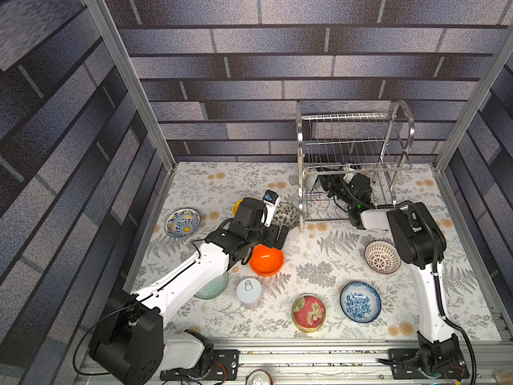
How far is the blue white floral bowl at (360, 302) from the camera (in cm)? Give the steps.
Actual size ≈ 11.6 cm
Endpoints: (352, 320), (369, 283)
Size in pixels = √((369 − 352)² + (320 − 283)²) = 41 px
Focal length ≈ 280 px
Depth = focal length × actual size ÷ size in pixels = 280 × 11.6 ÷ 41 = 79.2 cm
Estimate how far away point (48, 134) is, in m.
0.636
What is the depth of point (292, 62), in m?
0.937
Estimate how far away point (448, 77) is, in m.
0.975
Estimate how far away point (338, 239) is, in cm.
100.5
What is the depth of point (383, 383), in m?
0.733
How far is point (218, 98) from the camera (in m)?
1.036
